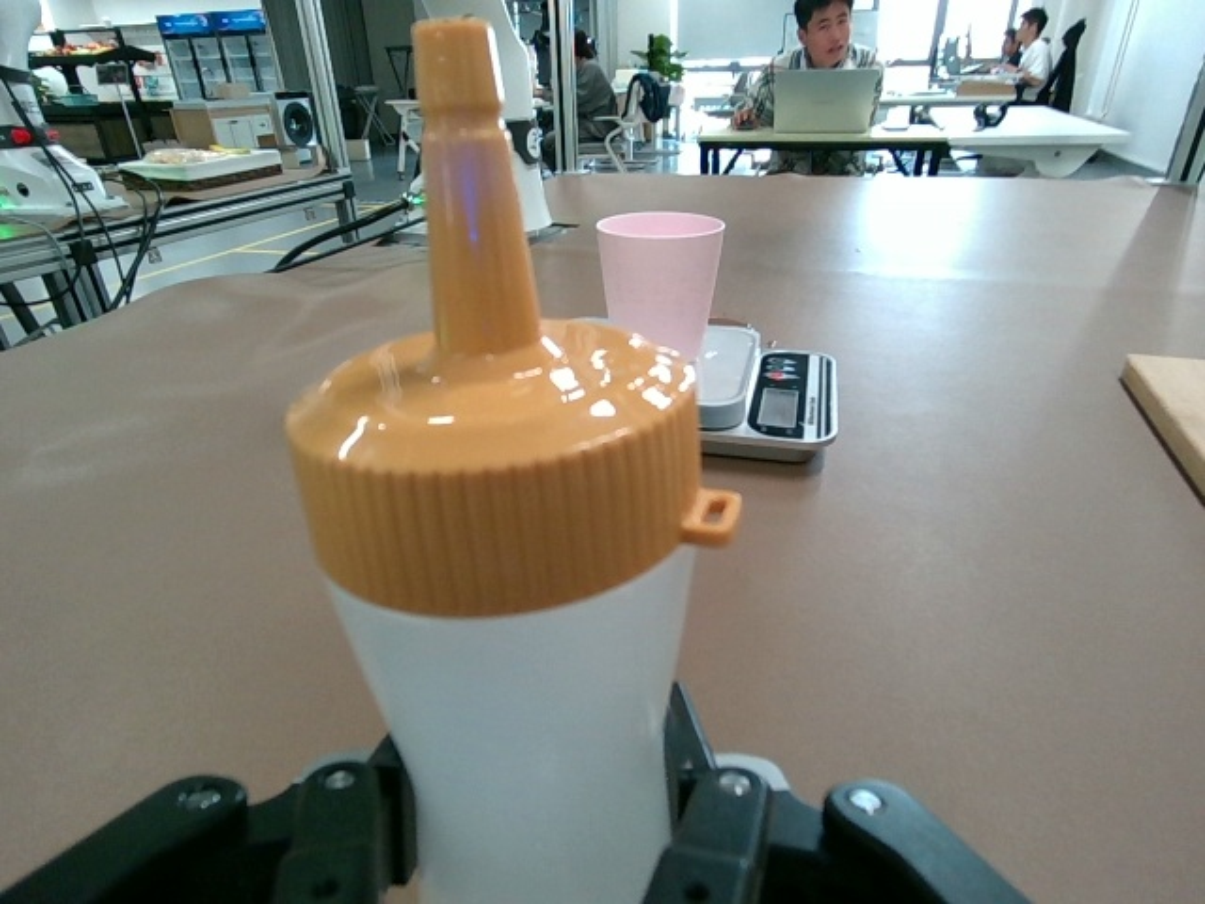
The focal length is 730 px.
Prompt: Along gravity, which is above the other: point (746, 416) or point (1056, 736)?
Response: point (746, 416)

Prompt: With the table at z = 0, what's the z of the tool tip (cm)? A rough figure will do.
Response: 8

